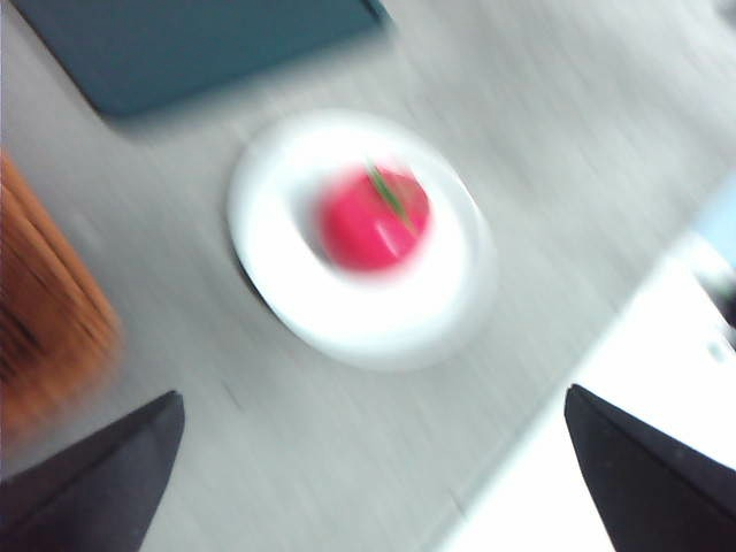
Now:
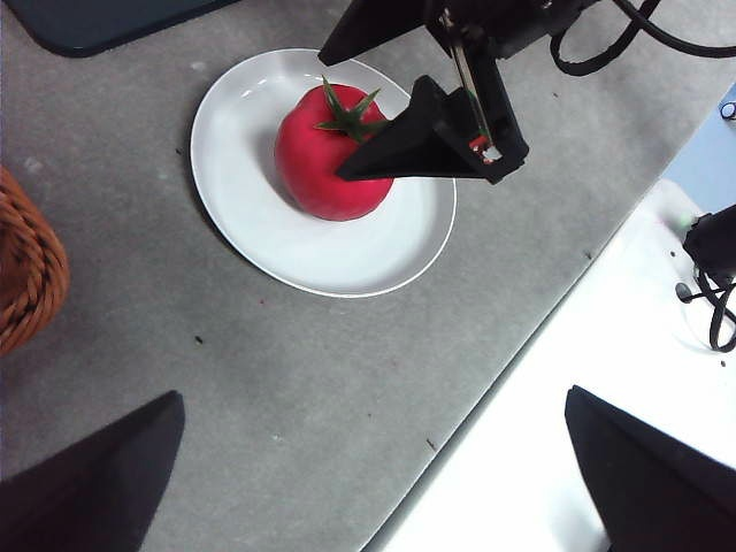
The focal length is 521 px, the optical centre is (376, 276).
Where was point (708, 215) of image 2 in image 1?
out of view
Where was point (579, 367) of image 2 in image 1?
hidden
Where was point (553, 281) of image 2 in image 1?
[581, 335]
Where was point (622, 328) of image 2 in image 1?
[652, 384]
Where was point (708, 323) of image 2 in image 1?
out of view
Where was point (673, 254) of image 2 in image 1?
[701, 308]
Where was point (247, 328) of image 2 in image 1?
[277, 380]
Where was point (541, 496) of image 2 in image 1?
out of view
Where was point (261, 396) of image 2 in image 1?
[289, 450]
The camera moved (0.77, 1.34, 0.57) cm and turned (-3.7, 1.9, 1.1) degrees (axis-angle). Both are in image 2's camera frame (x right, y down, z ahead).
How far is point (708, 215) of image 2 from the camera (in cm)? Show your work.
In image 1: out of view, so can't triangulate
Estimated depth ≈ 50.7 cm
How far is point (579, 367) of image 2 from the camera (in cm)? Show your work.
In image 1: hidden, so can't triangulate
Estimated depth ≈ 40.6 cm
